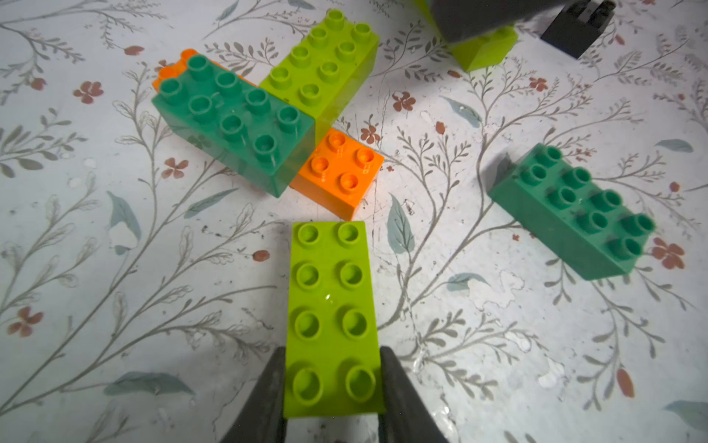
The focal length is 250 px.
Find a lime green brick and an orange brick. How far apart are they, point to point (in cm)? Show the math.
Lime green brick: pixel (333, 360), depth ≈ 7.8 cm
Orange brick: pixel (335, 177), depth ≈ 11.4 cm
Gap in the image plane ≈ 6.0 cm
Depth gap = 11.4 - 7.8 = 3.6 cm
Total distance = sqrt(gap in the image plane^2 + depth gap^2) = sqrt(6.0^2 + 3.6^2) = 7.0 cm
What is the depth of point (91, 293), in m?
0.11
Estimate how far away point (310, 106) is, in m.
0.10
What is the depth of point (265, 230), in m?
0.12
